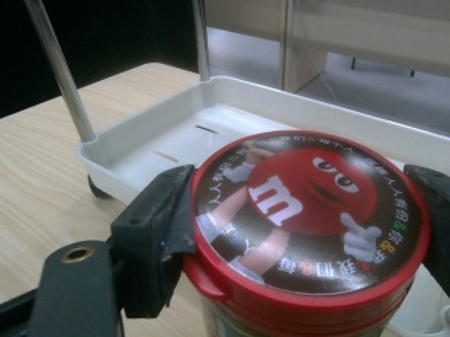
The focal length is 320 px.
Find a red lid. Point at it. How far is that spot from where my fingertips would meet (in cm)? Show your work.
Where the fingertips would meet: at (294, 181), depth ≈ 11.2 cm
Red lid: at (314, 228), depth ≈ 7.5 cm
Ahead = object depth − fingertip depth = 7.5 − 11.2 = -3.7 cm
Right of the fingertips ≈ 0.2 cm
Down from the fingertips ≈ 0.9 cm
Total distance = √(ahead² + right² + down²) = √((-3.7)² + 0.2² + 0.9²) = 3.8 cm
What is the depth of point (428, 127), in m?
1.717
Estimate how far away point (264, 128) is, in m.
0.375
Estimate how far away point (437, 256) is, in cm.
8.1
